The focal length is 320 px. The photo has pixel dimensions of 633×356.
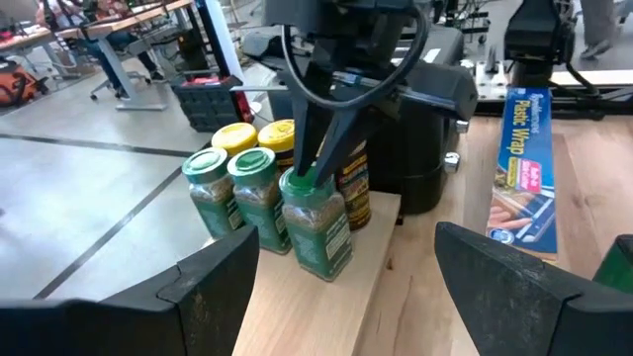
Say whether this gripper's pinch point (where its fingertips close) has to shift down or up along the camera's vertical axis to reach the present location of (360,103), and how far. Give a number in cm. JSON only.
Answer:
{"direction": "up", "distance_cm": 6.7}

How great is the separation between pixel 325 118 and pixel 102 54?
13.228 feet

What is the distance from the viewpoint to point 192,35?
3.510 metres

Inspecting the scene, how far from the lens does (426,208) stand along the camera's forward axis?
410mm

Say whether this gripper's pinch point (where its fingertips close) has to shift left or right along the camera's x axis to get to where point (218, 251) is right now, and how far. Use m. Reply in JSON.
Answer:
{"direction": "left", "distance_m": 0.035}

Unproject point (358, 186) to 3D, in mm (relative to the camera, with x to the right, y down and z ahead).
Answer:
(40, 6, 323)

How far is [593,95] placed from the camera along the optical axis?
0.517m

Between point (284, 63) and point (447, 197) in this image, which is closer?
point (284, 63)

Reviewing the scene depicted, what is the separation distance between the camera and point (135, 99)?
12.121ft

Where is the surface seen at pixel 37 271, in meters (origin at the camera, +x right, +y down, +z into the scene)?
(-1.521, 0.492, 1.711)

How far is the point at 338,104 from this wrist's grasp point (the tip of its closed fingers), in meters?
0.117

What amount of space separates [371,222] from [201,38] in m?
3.819

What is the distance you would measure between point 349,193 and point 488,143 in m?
0.315

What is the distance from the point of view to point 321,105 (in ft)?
0.698

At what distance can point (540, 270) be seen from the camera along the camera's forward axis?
68 millimetres

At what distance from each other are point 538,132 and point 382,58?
31.5cm

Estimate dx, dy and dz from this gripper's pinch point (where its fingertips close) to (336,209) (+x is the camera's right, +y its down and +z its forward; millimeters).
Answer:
(6, 6, 171)

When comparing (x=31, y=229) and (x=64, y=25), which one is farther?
(x=64, y=25)

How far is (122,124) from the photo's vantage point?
3.217 meters

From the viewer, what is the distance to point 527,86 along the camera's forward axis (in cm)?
52.8

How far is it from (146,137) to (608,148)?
3104 mm

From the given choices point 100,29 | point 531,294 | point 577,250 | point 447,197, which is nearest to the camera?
point 531,294

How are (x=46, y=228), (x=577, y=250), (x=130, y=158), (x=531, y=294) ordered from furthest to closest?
(x=130, y=158) → (x=46, y=228) → (x=577, y=250) → (x=531, y=294)

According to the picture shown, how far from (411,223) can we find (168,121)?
312.8 centimetres

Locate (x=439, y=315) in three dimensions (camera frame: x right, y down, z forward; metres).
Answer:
(0.117, 0.131, 0.307)

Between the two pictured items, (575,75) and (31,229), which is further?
(31,229)

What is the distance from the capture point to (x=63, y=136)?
3.220 m
